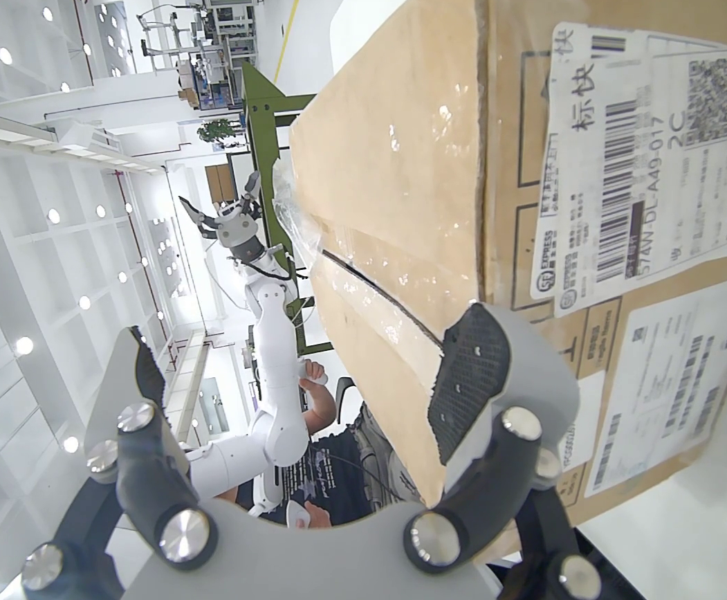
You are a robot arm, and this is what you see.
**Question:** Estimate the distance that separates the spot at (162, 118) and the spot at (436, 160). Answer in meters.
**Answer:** 6.419 metres

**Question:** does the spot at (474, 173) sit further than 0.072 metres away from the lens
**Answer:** yes

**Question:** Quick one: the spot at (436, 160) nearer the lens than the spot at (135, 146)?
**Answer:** yes

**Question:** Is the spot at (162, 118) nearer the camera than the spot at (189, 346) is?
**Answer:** yes

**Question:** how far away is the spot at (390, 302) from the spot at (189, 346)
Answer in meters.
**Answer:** 7.377 metres

